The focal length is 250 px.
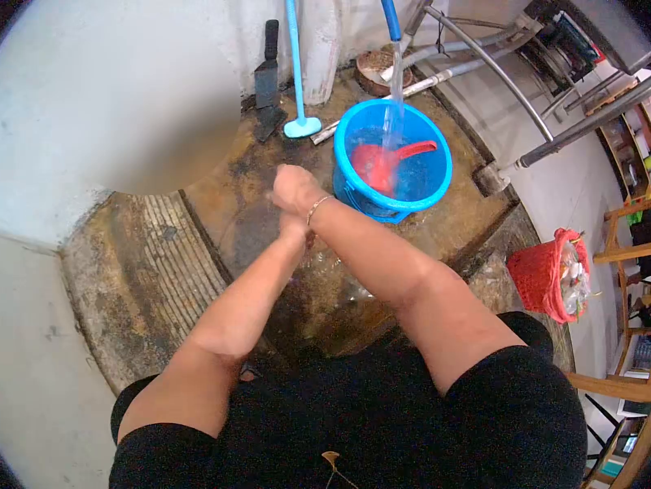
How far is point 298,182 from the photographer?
38.4 centimetres

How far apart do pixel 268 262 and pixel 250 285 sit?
43 millimetres

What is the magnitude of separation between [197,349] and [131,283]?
0.504 m

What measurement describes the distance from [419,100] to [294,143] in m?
0.518

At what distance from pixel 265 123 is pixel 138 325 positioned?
0.705 meters

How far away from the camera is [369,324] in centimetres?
65.8

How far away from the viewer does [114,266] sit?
0.538 meters

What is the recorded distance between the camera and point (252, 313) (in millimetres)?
313

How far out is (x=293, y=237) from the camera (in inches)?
15.02

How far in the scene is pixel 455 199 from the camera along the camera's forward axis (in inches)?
30.20

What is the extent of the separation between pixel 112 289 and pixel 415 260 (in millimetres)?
771

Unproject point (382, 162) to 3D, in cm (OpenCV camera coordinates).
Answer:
(13.9, -20.2, 58.0)

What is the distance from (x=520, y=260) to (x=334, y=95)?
0.810 m

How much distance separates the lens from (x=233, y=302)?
29.8 cm

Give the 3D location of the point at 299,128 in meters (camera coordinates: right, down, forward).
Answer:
(-0.075, -0.336, 0.668)

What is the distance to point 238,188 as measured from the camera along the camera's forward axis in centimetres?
68.4

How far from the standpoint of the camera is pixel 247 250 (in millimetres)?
659

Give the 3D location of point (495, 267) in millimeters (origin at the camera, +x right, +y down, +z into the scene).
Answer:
(459, 59, 564)
